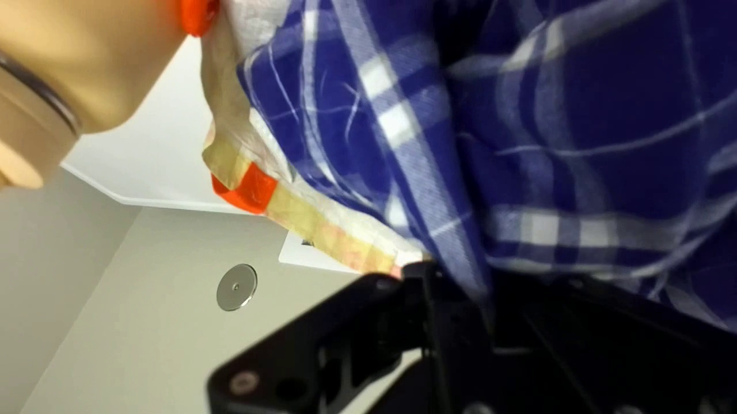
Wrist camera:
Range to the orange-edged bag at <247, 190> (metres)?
0.317 m
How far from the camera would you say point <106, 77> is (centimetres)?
16.1 cm
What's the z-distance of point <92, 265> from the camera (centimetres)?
102.1 cm
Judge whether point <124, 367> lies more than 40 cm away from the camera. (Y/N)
Y
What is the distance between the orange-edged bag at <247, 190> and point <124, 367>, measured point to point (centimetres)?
79.7 cm
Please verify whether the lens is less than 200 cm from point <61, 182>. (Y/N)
Y
